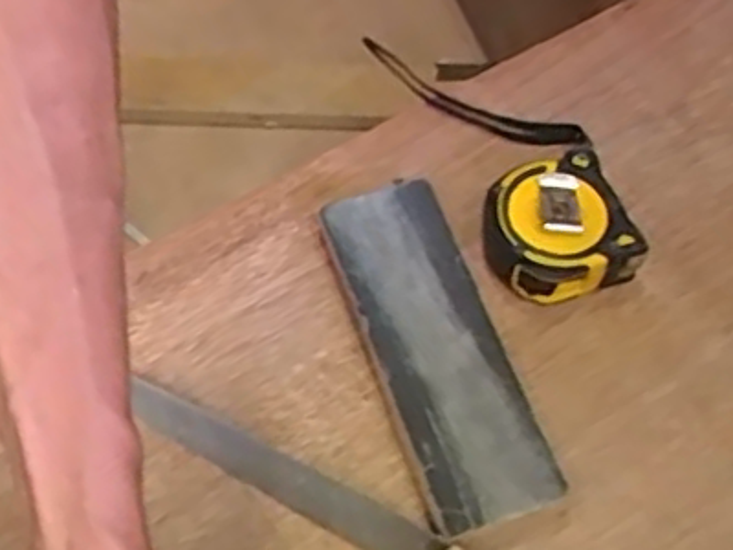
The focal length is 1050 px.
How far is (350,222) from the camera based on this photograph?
0.521 metres

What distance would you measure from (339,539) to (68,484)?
0.172 meters

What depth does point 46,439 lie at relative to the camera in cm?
31.1

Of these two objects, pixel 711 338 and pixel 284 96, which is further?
pixel 284 96

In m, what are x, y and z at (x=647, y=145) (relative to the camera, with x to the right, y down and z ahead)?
(0.164, -0.075, 0.616)

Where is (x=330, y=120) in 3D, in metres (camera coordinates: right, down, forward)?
(-0.036, -0.155, 1.048)

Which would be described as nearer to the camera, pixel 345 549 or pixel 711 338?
pixel 345 549

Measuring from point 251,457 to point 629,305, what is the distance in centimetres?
20.6

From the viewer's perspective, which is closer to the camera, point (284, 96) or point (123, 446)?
point (123, 446)

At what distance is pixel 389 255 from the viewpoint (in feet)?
1.700

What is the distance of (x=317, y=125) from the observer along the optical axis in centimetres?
104.3

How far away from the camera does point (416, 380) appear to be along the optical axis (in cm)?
48.0

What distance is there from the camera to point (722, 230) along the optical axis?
58.0 cm

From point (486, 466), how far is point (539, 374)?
0.073 meters

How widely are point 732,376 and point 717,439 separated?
36 mm

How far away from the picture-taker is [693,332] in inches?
20.84

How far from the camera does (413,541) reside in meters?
0.446

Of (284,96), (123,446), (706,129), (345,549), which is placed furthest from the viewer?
(284,96)

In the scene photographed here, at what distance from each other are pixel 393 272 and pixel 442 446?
9.5 cm

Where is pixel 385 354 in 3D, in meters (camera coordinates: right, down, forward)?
(0.009, 0.037, 0.490)

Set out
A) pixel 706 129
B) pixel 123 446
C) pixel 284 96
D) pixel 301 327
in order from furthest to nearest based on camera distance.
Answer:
pixel 284 96
pixel 706 129
pixel 301 327
pixel 123 446

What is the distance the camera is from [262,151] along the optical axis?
40.83 inches

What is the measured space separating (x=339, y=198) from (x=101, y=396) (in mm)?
253
